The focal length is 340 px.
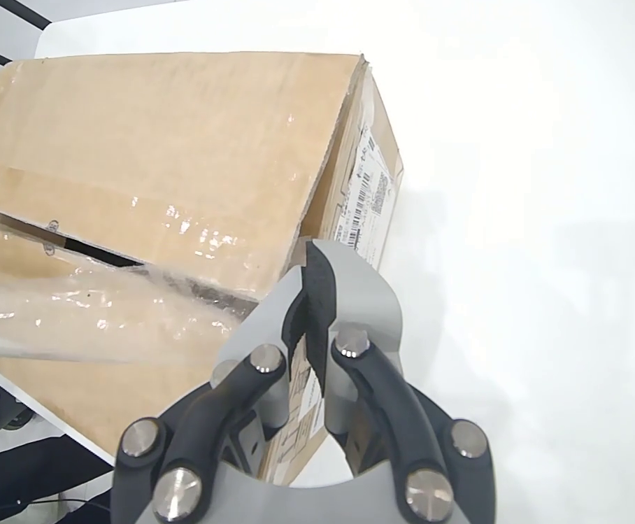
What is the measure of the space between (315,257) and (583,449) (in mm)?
281

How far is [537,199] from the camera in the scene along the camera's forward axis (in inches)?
10.18

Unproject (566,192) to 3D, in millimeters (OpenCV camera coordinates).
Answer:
(194, -53, 251)

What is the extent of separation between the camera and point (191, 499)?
55 mm

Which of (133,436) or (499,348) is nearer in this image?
(133,436)

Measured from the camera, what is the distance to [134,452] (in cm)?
6.6

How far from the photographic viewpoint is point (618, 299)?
0.24 metres

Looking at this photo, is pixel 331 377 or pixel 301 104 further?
pixel 301 104

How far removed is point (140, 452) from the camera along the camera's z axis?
66 millimetres

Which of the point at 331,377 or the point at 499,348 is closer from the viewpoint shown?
the point at 331,377

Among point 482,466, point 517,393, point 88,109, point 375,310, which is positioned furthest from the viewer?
point 517,393

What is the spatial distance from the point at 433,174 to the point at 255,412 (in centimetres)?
26.3

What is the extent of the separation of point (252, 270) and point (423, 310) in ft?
0.63

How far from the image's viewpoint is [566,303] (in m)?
0.25

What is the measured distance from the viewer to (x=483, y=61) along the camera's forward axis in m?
0.27

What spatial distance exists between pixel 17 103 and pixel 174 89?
15.5 centimetres

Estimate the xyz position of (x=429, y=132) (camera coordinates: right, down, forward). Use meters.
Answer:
(0.097, -0.112, 0.290)

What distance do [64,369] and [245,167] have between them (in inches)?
6.78

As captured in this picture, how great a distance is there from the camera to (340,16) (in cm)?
31.9

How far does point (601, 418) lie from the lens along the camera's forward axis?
24.2 centimetres

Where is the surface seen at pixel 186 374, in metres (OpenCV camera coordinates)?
(-0.061, 0.053, 0.158)

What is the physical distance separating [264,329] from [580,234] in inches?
10.53

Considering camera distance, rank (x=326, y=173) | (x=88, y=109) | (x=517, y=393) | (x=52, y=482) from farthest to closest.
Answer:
(x=52, y=482)
(x=517, y=393)
(x=88, y=109)
(x=326, y=173)
